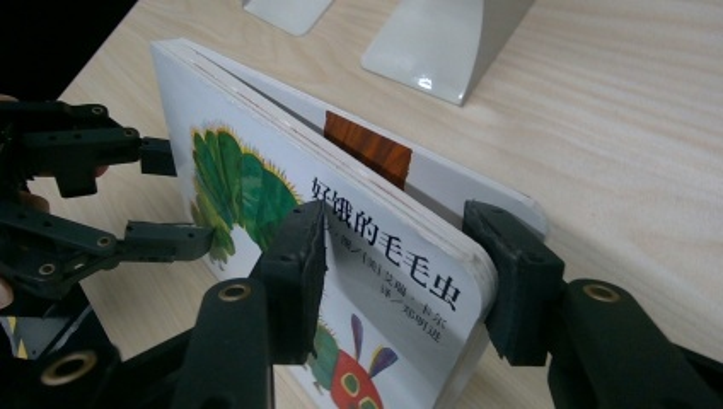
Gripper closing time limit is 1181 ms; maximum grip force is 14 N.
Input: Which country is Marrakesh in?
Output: Morocco
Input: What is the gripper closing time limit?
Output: 1181 ms
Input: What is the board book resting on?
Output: A light wood-grain surface
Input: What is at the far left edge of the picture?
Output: It is a black mechanical gripper with jointed fingers.
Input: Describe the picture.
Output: Black gripper fingers hold a Chinese children's board book with a green caterpillar on its cover, above a light wood-grain surface.
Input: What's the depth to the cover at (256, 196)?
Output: I'd say 154 mm.
